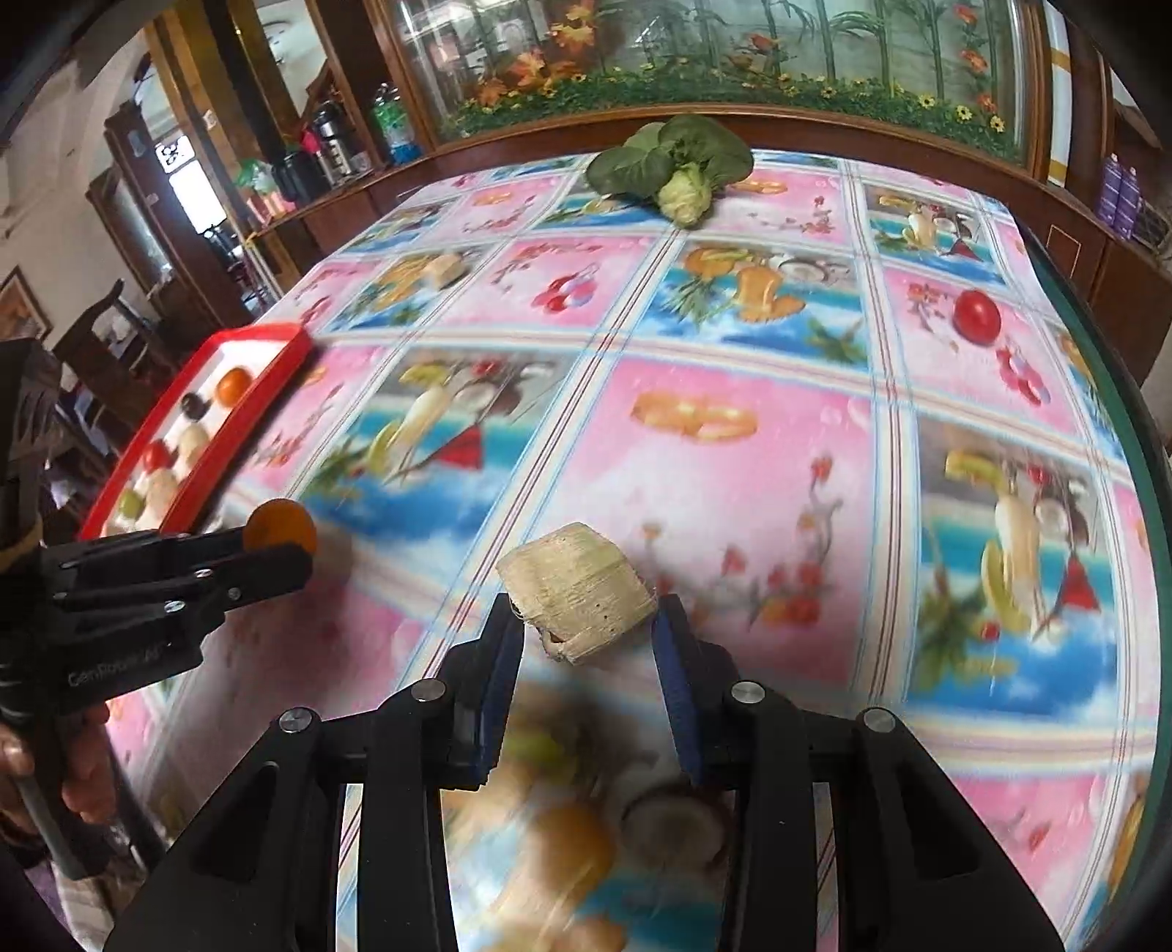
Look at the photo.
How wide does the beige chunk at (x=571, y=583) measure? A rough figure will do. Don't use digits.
three centimetres
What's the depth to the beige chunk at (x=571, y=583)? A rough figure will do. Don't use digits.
eleven centimetres
